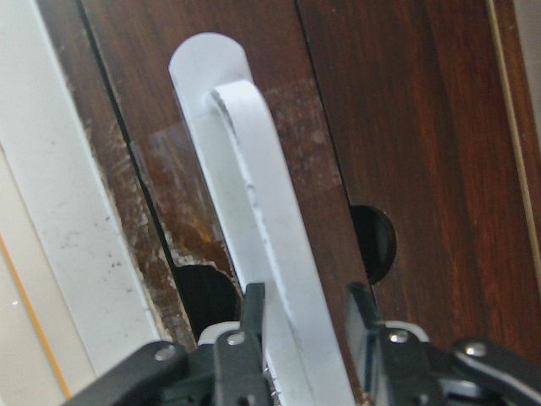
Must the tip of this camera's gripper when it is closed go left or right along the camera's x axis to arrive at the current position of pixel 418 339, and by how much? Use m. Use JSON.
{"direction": "right", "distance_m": 0.027}

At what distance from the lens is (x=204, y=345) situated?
0.381ft

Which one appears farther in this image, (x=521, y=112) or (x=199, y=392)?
(x=521, y=112)

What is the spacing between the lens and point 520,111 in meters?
0.196

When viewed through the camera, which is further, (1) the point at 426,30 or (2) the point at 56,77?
(1) the point at 426,30

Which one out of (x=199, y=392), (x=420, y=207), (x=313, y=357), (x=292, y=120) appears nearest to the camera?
(x=199, y=392)

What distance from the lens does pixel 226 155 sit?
0.478ft

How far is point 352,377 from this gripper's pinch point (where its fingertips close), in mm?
51

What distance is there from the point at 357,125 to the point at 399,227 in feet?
0.169

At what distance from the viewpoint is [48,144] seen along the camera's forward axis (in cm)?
14.1

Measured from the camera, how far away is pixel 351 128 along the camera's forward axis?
17.3 cm

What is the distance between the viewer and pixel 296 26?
0.162 meters

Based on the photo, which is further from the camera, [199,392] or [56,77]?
[56,77]

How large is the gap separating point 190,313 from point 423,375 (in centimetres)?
9.9

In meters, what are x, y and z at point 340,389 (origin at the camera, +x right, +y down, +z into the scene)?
(0.023, 0.068, 0.143)

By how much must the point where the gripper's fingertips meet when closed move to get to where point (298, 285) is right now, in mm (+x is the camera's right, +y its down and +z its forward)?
(-4, -11, -28)

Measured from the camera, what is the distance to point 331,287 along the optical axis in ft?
0.580

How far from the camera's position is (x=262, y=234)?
0.419 feet

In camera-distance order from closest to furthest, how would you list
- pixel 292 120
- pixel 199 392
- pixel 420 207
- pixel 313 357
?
pixel 199 392 < pixel 313 357 < pixel 292 120 < pixel 420 207

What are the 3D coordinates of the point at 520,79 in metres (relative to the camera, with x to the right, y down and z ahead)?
(0.120, -0.060, 0.194)

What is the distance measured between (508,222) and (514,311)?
0.048m

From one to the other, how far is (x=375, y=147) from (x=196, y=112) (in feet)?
0.265

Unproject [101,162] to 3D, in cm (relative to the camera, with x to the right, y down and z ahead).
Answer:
(-6.4, -1.4, 14.4)

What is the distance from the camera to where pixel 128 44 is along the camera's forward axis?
0.144 m

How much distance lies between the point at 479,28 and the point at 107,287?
0.200m

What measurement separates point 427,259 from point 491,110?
0.259 feet

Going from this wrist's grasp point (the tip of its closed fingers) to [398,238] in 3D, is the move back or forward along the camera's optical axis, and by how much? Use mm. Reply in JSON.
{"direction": "forward", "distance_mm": 26}
